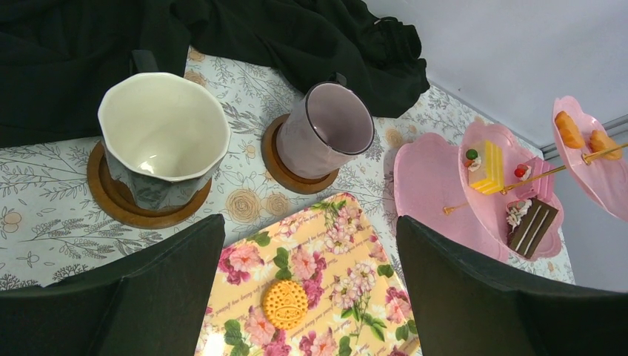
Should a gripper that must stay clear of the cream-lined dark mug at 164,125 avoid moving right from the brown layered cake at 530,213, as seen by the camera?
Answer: no
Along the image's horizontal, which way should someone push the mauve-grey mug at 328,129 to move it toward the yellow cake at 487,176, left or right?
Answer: right
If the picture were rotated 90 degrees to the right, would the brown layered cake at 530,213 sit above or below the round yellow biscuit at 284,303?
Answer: below
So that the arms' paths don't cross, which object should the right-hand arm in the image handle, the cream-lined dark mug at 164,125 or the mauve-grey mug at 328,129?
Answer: the mauve-grey mug
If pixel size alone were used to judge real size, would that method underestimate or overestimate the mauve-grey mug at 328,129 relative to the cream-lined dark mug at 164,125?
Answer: underestimate
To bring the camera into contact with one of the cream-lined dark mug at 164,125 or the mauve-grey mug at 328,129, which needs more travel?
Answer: the mauve-grey mug
